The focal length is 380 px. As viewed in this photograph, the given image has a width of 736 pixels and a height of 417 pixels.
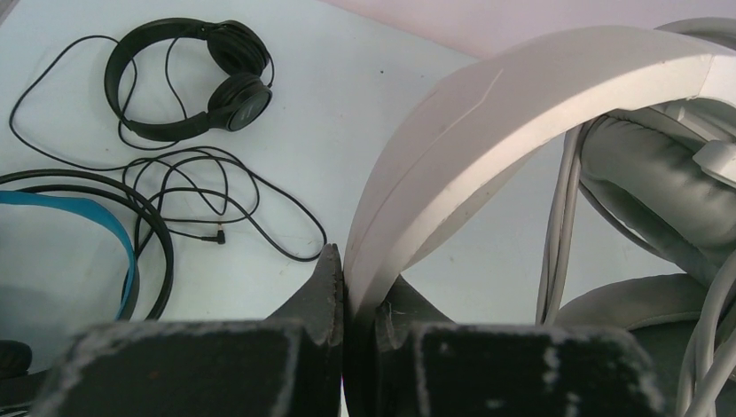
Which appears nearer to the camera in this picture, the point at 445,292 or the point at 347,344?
the point at 347,344

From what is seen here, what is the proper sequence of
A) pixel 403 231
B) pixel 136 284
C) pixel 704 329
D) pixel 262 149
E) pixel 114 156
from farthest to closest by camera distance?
pixel 262 149, pixel 114 156, pixel 136 284, pixel 704 329, pixel 403 231

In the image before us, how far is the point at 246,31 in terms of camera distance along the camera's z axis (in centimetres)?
42.9

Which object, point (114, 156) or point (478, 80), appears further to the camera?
point (114, 156)

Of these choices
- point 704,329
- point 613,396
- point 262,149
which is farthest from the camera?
point 262,149

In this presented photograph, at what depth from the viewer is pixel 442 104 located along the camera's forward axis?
105 mm

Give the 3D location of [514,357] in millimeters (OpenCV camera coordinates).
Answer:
(13, 13, 33)

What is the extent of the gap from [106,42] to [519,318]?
1.948 feet

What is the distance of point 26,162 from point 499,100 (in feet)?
1.48

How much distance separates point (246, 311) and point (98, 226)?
0.527 ft

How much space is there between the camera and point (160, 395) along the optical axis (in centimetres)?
3.0

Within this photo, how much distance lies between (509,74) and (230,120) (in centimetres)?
36.9

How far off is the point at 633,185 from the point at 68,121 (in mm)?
483

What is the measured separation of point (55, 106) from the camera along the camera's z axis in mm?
390

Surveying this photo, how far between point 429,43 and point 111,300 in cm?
57.3

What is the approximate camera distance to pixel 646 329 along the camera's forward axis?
0.13 meters

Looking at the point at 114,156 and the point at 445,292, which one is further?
the point at 445,292

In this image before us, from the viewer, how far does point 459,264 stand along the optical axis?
0.48 m

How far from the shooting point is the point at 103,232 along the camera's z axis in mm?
357

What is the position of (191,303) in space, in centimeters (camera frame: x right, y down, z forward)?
(-16.7, 9.0, 35.8)

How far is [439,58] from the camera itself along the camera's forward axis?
62.9 cm

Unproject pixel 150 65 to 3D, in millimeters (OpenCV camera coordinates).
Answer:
(-256, -168, 445)

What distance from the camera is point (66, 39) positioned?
42.4 cm
